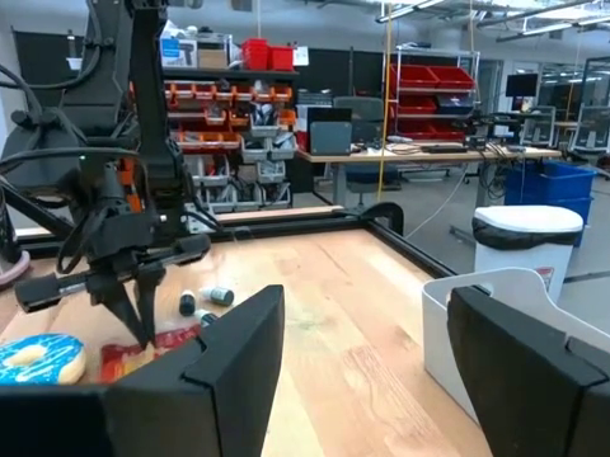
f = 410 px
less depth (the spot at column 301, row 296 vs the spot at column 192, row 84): the spot at column 301, row 296
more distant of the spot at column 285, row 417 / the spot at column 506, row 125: the spot at column 506, row 125
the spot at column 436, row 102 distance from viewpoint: 4.0 meters
